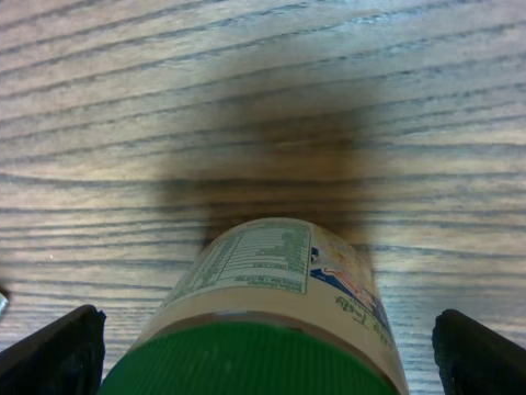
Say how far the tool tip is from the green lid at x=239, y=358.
42 millimetres
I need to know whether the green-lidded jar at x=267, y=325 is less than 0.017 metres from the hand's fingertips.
no
